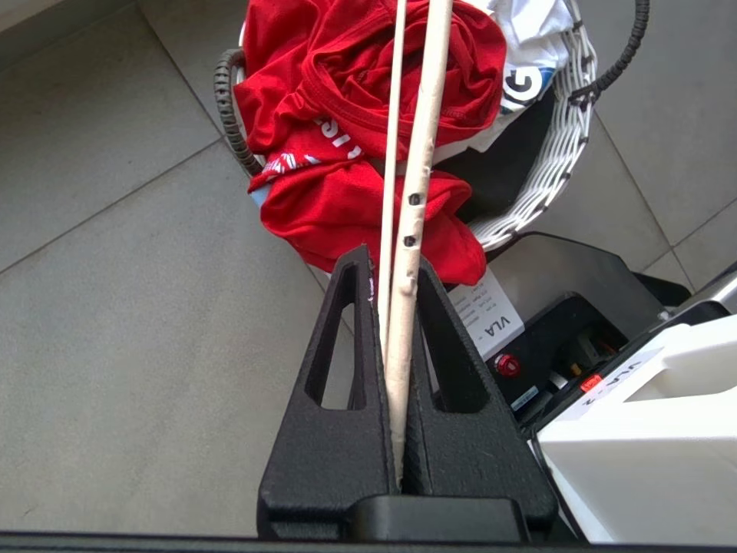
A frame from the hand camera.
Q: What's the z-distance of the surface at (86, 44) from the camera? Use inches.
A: 28.3
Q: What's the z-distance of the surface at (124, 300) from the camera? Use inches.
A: 29.2
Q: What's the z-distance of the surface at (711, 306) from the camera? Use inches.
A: 23.9
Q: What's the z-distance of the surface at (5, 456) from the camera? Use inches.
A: 27.5
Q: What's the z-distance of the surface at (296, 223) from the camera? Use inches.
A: 16.9
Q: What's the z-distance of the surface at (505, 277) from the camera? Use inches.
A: 24.7
